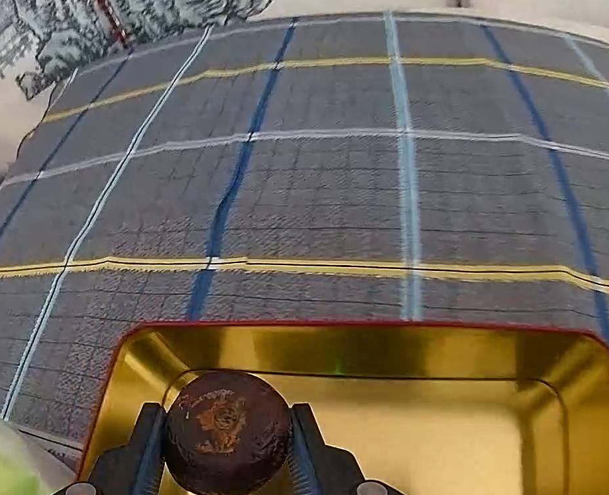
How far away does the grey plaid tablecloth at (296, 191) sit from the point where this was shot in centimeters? 23.4 centimeters
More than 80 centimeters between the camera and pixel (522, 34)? no
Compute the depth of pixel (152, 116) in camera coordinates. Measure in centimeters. 32.6 centimeters
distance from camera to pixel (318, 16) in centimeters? 41.3 centimeters
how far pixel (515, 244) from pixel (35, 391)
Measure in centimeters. 26.6 centimeters
